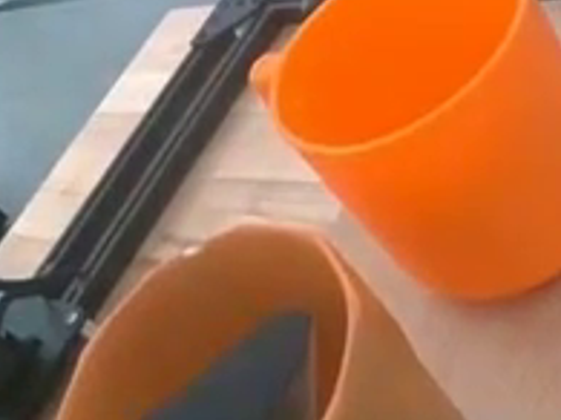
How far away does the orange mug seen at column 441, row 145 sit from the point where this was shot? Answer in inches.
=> 10.0 inches.
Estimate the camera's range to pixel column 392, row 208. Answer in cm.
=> Its depth is about 27.6 centimeters.
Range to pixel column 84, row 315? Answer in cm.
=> 69.2 centimeters from the camera.
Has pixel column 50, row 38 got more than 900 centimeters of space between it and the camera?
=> No.
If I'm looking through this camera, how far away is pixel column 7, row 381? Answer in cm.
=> Maybe 66.6 centimeters.
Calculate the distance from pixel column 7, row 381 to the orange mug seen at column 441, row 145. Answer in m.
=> roughly 0.492 meters
